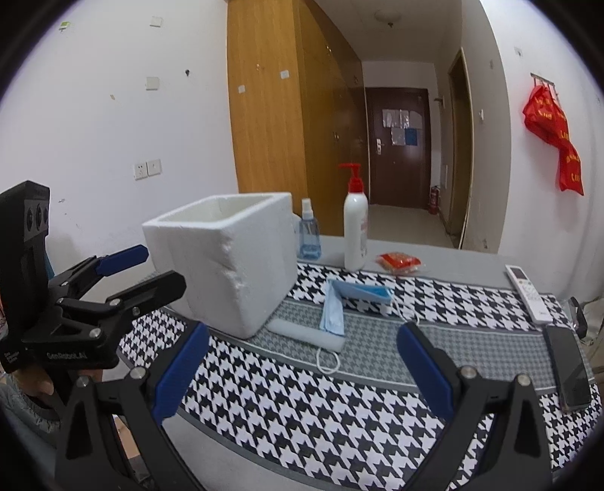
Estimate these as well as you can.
Of the white foam box seen at 227,264 and the white pump bottle seen at 355,227, the one in front from the camera's view is the white foam box.
Between the checked cloth seen at 302,422 and the blue face masks seen at 334,311, the object deeper in the scene is the blue face masks.
The actual distance between the white foam box seen at 227,264 and the checked cloth seen at 302,422 is close to 7 inches.
The small blue spray bottle seen at 309,235 and the red packet seen at 400,262 differ in depth, and the closer of them is the red packet.
